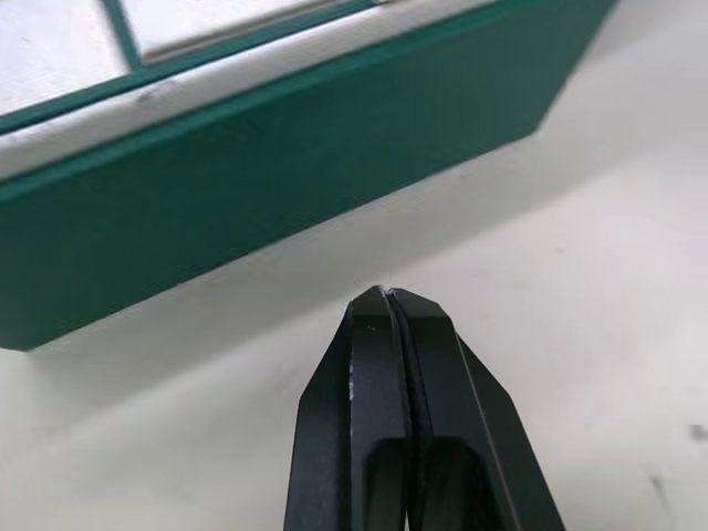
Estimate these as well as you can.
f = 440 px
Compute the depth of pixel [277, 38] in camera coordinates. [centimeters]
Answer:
7.3
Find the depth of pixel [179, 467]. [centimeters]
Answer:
10.8
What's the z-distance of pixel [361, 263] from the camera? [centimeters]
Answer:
12.8
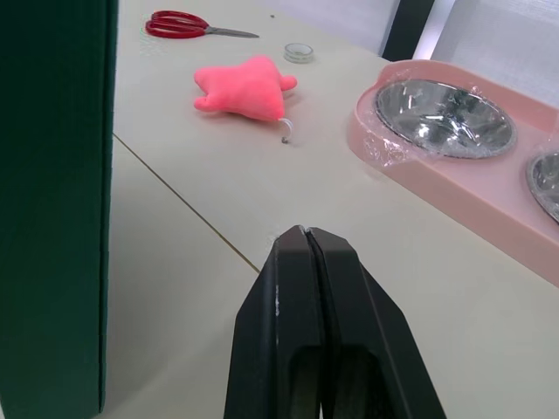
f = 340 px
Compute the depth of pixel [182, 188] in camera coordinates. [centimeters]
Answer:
28.5
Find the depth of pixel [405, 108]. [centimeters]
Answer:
34.2
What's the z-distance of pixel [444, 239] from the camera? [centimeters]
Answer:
27.2
